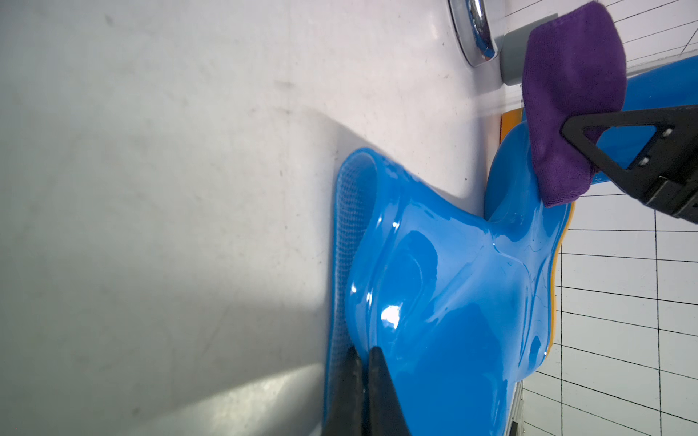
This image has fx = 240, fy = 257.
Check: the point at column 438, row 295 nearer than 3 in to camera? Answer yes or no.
No.
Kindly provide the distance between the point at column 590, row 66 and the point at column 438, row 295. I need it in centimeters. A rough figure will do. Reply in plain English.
distance from the point at column 590, row 66 to the point at column 438, row 295 is roughly 23 cm
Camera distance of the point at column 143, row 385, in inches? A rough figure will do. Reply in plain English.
The camera is separated from the point at column 143, row 385 by 2 in.
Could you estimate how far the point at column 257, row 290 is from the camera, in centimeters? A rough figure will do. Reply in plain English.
The camera sees the point at column 257, row 290 at a depth of 7 cm.
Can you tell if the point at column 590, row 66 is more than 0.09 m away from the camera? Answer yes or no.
Yes.
